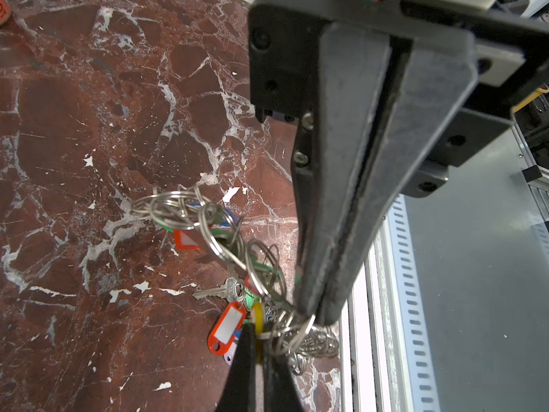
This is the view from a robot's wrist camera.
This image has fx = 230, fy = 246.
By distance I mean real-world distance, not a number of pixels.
distance between point (x=391, y=126) and point (x=442, y=392) = 36.5 cm
point (x=391, y=126) distance from lens = 6.6 cm
point (x=273, y=397) distance to camera = 6.1 cm
